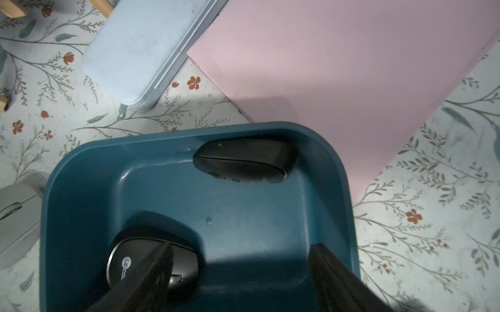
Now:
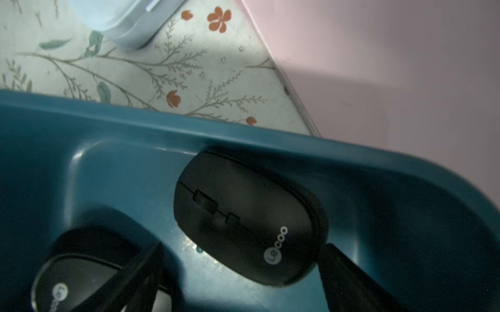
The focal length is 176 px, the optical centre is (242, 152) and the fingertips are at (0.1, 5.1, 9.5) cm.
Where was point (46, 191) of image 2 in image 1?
[105, 207]
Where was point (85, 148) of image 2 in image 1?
[124, 175]
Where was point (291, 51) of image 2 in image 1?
[235, 90]
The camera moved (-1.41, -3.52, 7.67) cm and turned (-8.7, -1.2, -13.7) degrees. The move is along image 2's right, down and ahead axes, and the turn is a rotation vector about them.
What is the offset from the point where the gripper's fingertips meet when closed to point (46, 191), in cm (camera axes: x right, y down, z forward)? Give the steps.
In image 1: (105, 207)
Lens distortion: small
With the camera's turn undone = (105, 207) rotated by (8.7, 1.2, 13.7) degrees = (108, 147)
Disparity in x = 108 - 46 = 62 px
Pixels from centre = 108 - 242 = -134 px
Depth = (focal length * move right - pixels from centre * move ahead) / disparity = (176 * (-1.41) - (-134) * 7.67) / 62 = (-248.16 - (-1027.78)) / 62 = 779.62 / 62 = 12.6 cm
Right of the camera ≈ -14.1 cm
Down from the camera ≈ 2.6 cm
From the fingertips = (right, down, depth) - fingertips = (-14.1, 2.6, 12.6) - (0.1, 5.1, 9.5) = (-14.2, -2.5, 3.1) cm
Would closing now pinch that exact spot? no
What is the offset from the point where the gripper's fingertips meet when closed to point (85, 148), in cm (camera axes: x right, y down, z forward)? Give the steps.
In image 1: (124, 175)
Lens distortion: small
With the camera's turn undone = (124, 175) rotated by (8.7, 1.2, 13.7) degrees = (130, 120)
Disparity in x = 130 - 85 = 45 px
Pixels from centre = 130 - 242 = -112 px
Depth = (focal length * move right - pixels from centre * move ahead) / disparity = (176 * (-1.41) - (-112) * 7.67) / 45 = (-248.16 - (-859.04)) / 45 = 610.88 / 45 = 13.6 cm
Right of the camera = (x - centre x) * depth / focal length = (85 - 242) * 13.6 / 176 = -12.1 cm
Down from the camera = (y - centre y) * depth / focal length = (148 - 152) * 13.6 / 176 = -0.3 cm
From the fingertips = (right, down, depth) - fingertips = (-12.1, -0.3, 13.6) - (0.1, 5.1, 9.5) = (-12.2, -5.4, 4.1) cm
Would closing now pinch that exact spot? no
